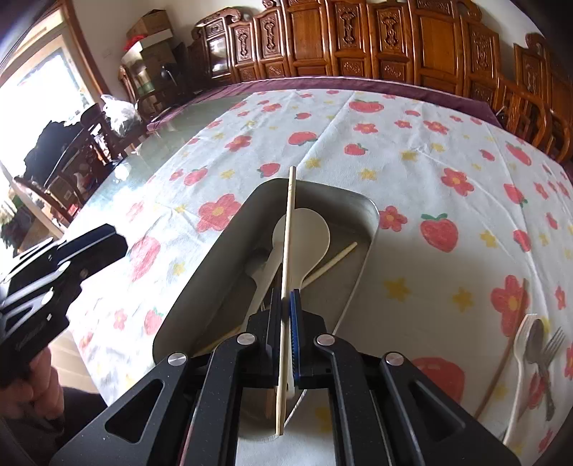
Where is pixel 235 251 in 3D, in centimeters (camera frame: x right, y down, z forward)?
(-4.9, 1.0, 21.2)

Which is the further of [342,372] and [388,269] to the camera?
[388,269]

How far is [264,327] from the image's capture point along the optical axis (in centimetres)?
8.9

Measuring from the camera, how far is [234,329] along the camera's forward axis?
19.1 cm

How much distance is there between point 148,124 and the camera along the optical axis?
3.918 feet

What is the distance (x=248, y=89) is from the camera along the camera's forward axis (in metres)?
1.023

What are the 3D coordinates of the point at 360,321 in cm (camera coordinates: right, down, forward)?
(6.5, 6.8, 17.4)

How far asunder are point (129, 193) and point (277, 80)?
108.6cm

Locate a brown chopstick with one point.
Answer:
(501, 366)

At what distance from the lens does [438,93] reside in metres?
0.650

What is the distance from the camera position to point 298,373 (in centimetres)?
6.5

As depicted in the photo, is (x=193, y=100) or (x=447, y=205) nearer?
(x=447, y=205)

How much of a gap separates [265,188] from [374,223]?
4.35 inches

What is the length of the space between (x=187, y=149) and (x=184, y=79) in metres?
1.475

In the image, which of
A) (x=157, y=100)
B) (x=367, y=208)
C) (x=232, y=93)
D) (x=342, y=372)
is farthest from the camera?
(x=157, y=100)

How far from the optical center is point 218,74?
1246mm

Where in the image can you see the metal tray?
[371,229]

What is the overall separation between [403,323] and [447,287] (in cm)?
6.0

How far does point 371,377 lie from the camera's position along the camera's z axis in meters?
0.063
